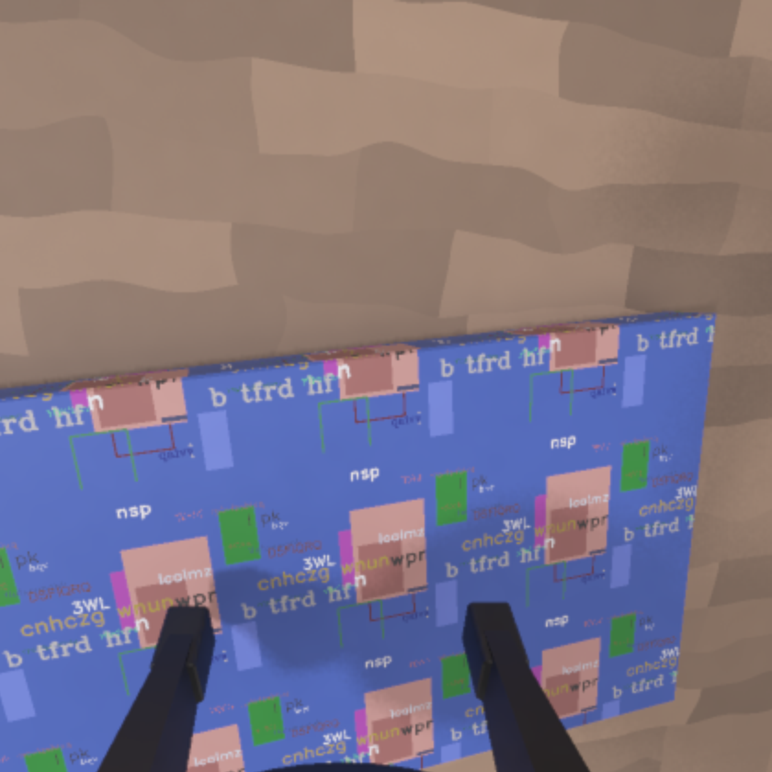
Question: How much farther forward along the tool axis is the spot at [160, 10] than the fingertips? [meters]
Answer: approx. 0.081 meters

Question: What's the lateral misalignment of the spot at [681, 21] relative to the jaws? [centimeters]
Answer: right 10.6 centimeters

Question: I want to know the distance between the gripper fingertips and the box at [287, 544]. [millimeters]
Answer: approx. 28 millimeters

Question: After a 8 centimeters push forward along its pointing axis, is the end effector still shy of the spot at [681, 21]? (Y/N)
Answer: Y

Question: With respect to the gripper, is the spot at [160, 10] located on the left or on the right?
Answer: left

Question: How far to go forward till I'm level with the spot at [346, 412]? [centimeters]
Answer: approx. 3.9 centimeters

